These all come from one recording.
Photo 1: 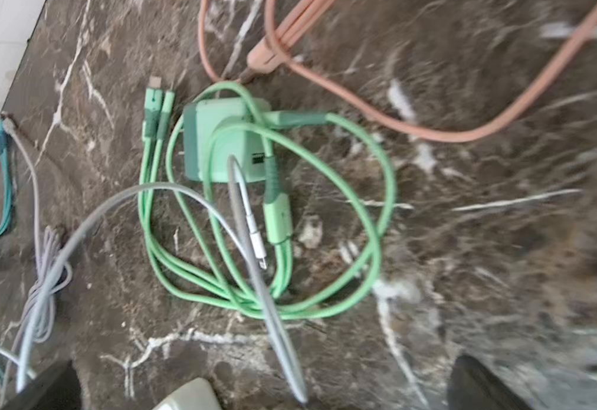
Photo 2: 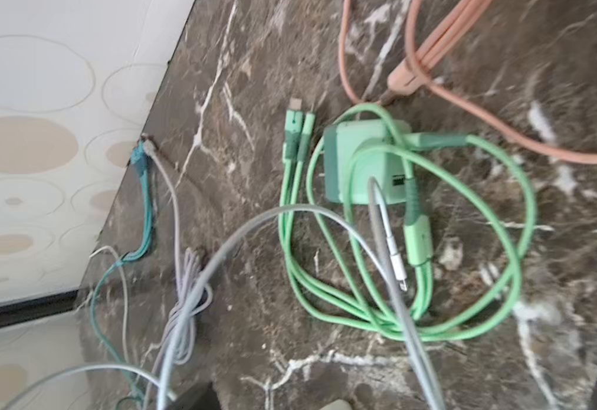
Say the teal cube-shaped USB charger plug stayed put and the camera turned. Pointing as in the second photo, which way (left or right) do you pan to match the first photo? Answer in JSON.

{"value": "right"}

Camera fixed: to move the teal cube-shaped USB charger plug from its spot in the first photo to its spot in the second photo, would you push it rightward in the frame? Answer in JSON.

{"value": "yes"}

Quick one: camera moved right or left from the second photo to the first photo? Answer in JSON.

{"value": "right"}

